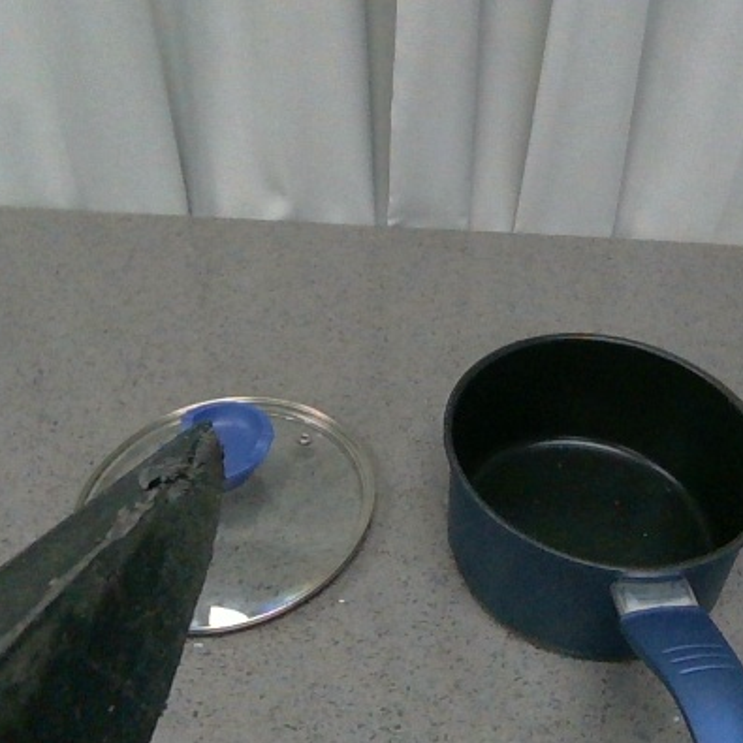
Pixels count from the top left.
In the gripper's forward direction, the gap from the tips to the pot near [612, 478] measures 10.7 in.
The gripper is lined up with the pot near [612, 478] once it moves 3.2 in right and 10.0 in down.
